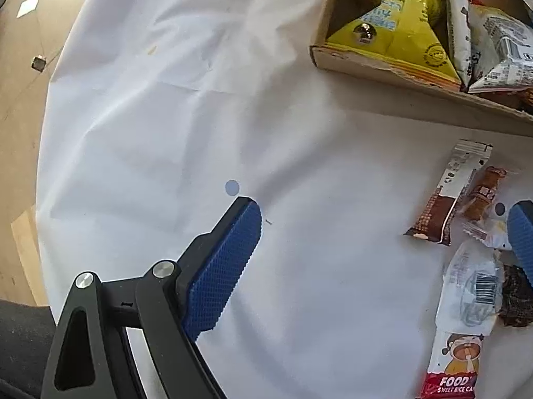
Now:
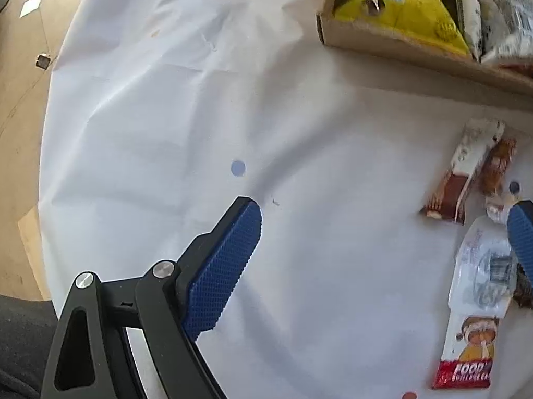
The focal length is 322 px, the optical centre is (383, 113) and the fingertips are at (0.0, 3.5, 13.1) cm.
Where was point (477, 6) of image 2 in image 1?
[468, 32]
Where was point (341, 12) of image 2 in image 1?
[334, 39]
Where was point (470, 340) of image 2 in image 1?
[455, 354]
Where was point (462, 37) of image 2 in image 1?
[451, 63]
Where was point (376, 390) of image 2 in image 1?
out of view
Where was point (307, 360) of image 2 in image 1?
[299, 368]
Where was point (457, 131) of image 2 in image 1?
[445, 154]
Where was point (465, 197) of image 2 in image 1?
[451, 219]
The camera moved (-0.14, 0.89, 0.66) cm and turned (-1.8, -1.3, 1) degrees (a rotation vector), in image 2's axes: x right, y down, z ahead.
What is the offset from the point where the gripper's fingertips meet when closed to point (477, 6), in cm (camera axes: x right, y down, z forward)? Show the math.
In image 1: (468, 32)
Lens distortion: too large to triangulate
Depth ~ 21.0 cm
Right of the camera ~ 6.6 cm
Down from the camera ~ -7.5 cm
Offset = (right, down, depth) - fingertips = (6.6, -7.5, 21.0) - (0.0, 3.5, 13.1) = (6.6, -11.0, 7.9) cm
Would the fingertips close on that exact spot? no
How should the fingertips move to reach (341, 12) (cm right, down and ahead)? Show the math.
In image 1: (334, 39)
Lens distortion: too large to triangulate
Depth ~ 18.0 cm
Right of the camera ~ -2.4 cm
Down from the camera ~ -5.9 cm
Offset = (right, down, depth) - fingertips = (-2.4, -5.9, 18.0) - (0.0, 3.5, 13.1) = (-2.4, -9.4, 4.9) cm
Would the fingertips close on that exact spot? no
